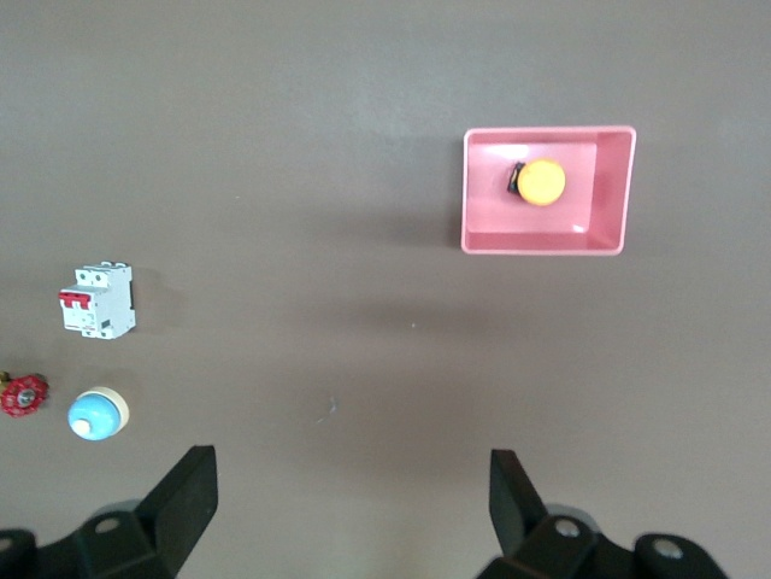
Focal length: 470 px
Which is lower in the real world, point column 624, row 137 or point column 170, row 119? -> It's point column 170, row 119.
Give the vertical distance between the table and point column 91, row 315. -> Its height is 6.5 cm.
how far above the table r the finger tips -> The drop is 35.9 cm.
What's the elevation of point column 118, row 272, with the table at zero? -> Its height is 2.3 cm.
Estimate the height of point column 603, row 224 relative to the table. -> It's 3.6 cm up.
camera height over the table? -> The camera is at 50.0 cm.
